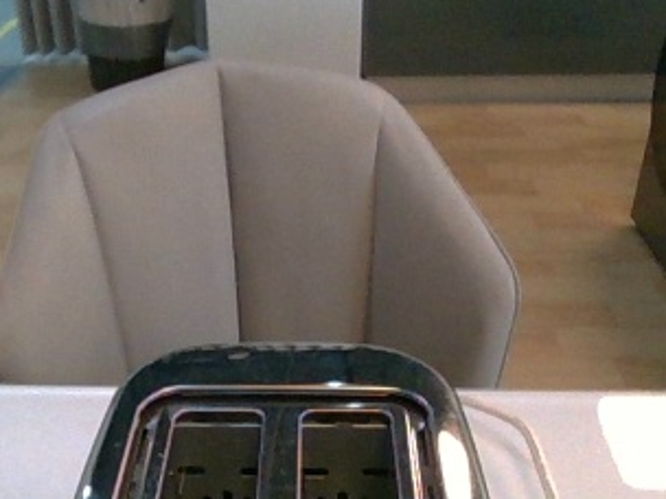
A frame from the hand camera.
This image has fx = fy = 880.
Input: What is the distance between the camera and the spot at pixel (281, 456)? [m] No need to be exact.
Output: 0.33 meters
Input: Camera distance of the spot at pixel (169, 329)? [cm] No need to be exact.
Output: 86 centimeters
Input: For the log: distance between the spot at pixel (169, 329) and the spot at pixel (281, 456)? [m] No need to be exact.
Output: 0.55 meters
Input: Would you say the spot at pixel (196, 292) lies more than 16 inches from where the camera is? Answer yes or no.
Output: yes
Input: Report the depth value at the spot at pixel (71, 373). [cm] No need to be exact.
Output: 78 centimeters
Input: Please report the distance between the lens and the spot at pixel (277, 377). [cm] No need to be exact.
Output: 37 centimeters
